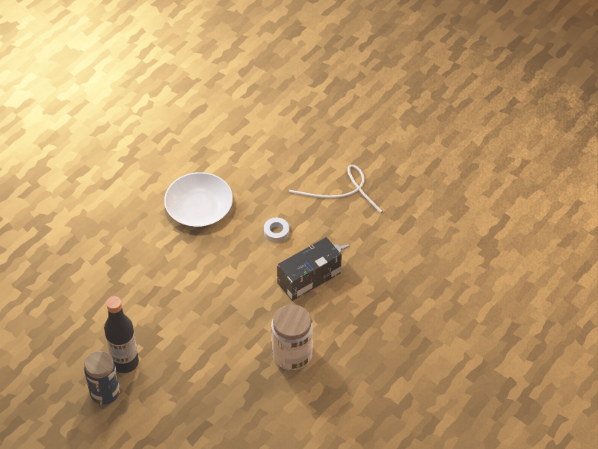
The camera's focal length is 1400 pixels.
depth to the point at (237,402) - 3.0 metres
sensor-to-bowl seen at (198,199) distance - 3.3 metres
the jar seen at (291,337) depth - 2.9 metres
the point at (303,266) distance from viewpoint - 3.1 metres
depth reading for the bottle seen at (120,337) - 2.9 metres
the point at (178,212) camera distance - 3.3 metres
